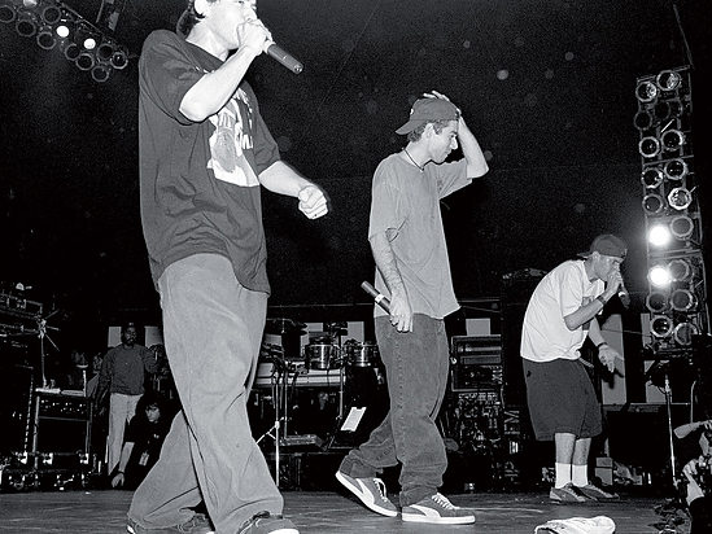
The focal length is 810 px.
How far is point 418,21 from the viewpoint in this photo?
8412 mm

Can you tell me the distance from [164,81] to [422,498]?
205 cm

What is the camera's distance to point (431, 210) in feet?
12.2

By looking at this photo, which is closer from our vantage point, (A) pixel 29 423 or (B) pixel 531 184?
(A) pixel 29 423

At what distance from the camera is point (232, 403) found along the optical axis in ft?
6.68

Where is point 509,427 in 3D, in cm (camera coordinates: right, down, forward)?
(170, 178, 905)

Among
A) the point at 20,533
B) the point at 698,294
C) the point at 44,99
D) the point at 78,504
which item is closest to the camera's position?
the point at 20,533

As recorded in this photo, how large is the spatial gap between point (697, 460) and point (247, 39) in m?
2.80

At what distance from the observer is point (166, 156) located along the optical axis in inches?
86.6

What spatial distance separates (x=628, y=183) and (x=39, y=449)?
8.15 metres

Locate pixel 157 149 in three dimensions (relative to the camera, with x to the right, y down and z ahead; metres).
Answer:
(-0.54, -0.32, 2.23)

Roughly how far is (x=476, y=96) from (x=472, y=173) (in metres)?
5.93

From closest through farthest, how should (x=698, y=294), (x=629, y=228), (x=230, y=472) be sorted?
(x=230, y=472), (x=698, y=294), (x=629, y=228)

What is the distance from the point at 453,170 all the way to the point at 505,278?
4600 mm

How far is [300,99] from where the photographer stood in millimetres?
9994

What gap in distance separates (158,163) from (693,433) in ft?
18.6

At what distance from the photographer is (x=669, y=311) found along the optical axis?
776 cm

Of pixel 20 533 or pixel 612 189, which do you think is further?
pixel 612 189

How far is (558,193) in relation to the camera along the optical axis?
11.1 m

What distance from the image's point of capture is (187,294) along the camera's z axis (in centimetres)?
205

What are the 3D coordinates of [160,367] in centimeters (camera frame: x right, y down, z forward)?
(-255, 131, 1057)

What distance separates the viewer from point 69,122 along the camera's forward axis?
9.74 m

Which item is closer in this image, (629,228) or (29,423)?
(29,423)
